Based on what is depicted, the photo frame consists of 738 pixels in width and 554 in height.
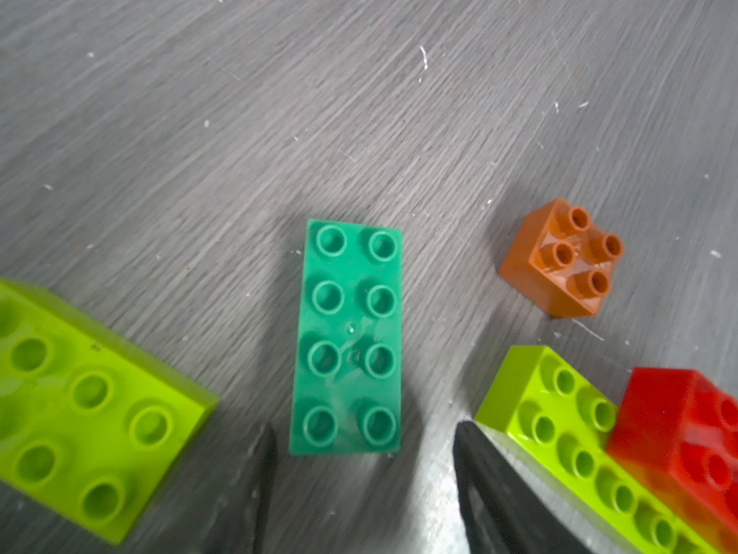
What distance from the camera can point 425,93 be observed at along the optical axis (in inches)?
5.54

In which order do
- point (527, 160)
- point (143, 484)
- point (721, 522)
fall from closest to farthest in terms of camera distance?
point (143, 484), point (721, 522), point (527, 160)

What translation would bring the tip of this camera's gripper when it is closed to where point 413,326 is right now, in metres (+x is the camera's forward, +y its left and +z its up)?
(0.020, -0.020, 0.030)

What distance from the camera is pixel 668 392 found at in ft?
0.331

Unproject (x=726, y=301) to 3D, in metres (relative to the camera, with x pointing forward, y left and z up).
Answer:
(0.160, -0.178, -0.011)

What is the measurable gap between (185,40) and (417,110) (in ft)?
0.322

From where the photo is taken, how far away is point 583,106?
0.541ft

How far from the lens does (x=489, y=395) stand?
0.116 m

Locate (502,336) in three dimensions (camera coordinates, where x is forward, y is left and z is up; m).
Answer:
(0.125, -0.052, -0.022)

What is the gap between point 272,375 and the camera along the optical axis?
0.331ft

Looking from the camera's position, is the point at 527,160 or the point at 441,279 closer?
the point at 441,279

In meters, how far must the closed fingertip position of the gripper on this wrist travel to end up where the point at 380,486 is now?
0.018

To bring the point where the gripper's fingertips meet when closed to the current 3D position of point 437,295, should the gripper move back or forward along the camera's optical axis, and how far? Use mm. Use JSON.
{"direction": "forward", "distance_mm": 25}

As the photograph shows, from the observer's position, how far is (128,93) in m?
0.108

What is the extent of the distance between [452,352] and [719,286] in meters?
0.152

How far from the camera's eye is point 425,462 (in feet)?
0.354

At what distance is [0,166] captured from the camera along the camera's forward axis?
3.65 inches

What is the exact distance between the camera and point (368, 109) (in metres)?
0.131

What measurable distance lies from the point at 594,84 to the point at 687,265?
10.0 cm

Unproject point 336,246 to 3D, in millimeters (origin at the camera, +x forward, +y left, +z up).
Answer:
(93, 10, 9)

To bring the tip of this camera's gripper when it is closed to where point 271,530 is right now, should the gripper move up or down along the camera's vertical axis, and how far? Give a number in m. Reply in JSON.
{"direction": "down", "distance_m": 0.023}

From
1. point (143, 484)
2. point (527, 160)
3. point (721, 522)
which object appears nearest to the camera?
point (143, 484)

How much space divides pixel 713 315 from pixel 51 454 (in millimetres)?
254

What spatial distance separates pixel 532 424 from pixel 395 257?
0.203ft

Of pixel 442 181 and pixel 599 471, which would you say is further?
pixel 442 181

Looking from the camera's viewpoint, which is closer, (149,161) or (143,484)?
(143,484)

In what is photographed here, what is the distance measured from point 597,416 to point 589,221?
0.206 ft
